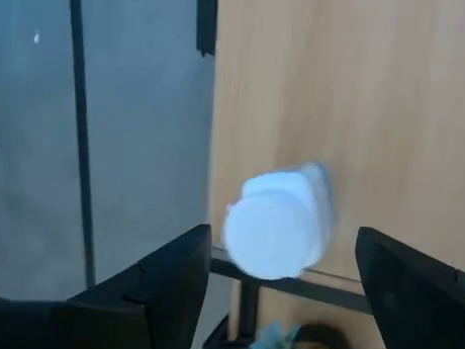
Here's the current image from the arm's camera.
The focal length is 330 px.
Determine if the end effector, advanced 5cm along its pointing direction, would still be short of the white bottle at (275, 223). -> nope
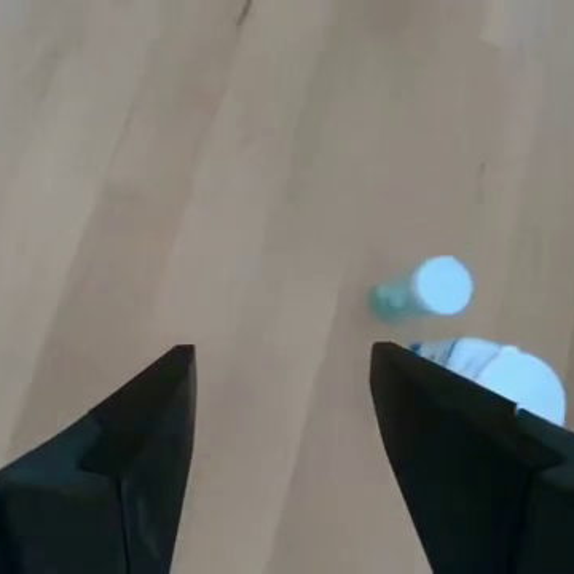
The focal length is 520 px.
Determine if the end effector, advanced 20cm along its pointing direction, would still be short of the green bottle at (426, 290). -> nope
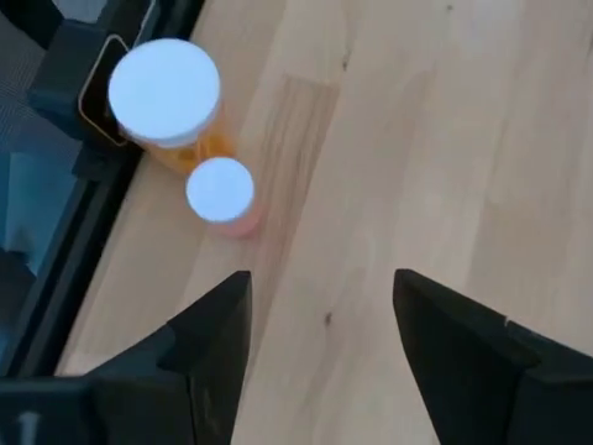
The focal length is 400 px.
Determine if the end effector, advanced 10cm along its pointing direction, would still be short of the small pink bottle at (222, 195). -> nope
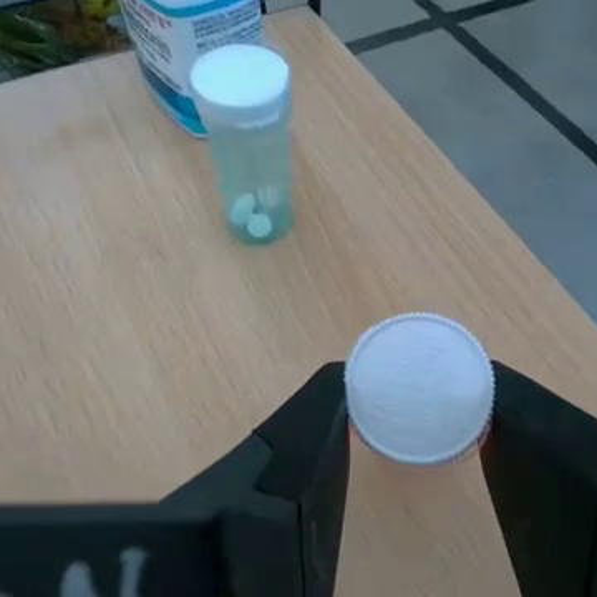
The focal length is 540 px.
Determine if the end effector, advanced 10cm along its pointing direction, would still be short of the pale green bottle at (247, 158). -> nope
